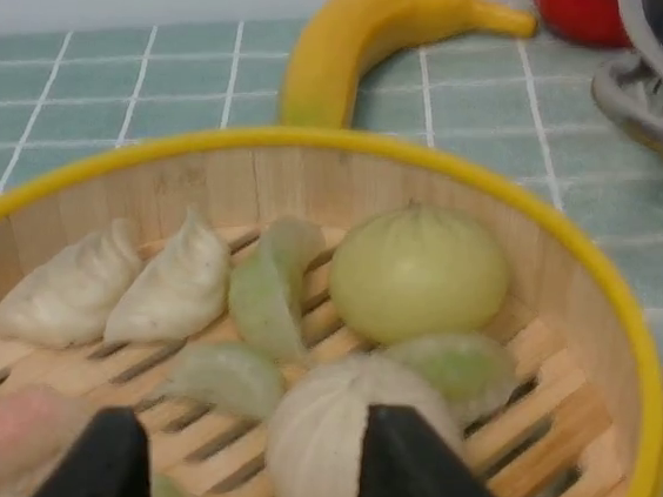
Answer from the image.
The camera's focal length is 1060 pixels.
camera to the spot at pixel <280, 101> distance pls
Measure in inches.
17.6 inches
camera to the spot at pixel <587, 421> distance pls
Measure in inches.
12.1 inches
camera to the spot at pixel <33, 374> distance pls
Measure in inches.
13.1 inches
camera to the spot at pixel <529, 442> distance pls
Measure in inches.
12.3 inches
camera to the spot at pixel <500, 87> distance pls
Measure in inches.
19.4 inches
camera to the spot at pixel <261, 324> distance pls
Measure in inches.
13.1 inches
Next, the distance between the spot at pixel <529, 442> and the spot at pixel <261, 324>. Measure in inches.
3.4 inches
